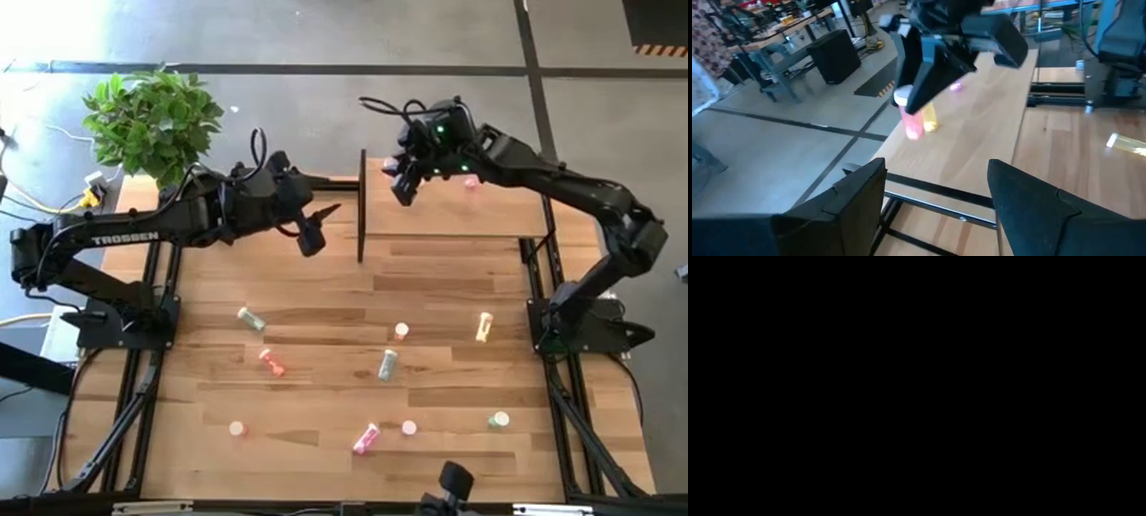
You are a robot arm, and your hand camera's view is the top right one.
Input: What's the distance from my viewpoint to the yellow bottle seen at (x=931, y=118)? Tell me briefly.
Output: Roughly 14.1 inches.
